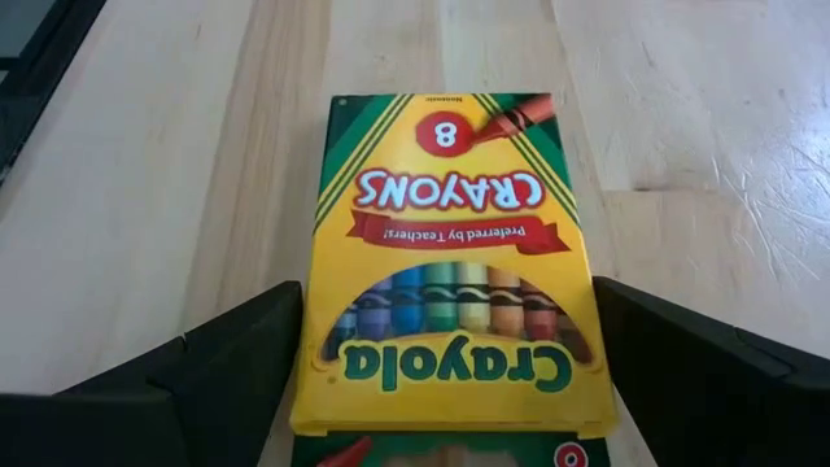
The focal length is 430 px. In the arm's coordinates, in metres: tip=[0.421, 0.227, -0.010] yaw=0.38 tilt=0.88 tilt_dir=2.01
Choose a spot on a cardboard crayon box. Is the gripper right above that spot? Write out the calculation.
Cardboard crayon box: pixel (450, 345)
Going straight down, the gripper lands at: (455, 304)
Offset right in the picture: about -0.001 m
Offset up in the picture: about -0.014 m
Picture right, in the arm's axes = (cos(yaw), sin(yaw)) = (cos(0.38), sin(0.38)) = (0.929, 0.371)
Picture up, in the arm's axes = (-sin(yaw), cos(yaw)) = (-0.371, 0.929)
Move = offset right * picture right + offset up * picture up = -0.001 * (0.929, 0.371) + (-0.014) * (-0.371, 0.929) = (0.004, -0.013) m
New position = tip + move = (0.421, 0.227) + (0.004, -0.013) = (0.425, 0.214) m
Length of the move = sqrt(0.004^2 + (-0.013)^2) = 0.014 m
Lined up (within 0.02 m)? 0.014 < 0.02, so yes
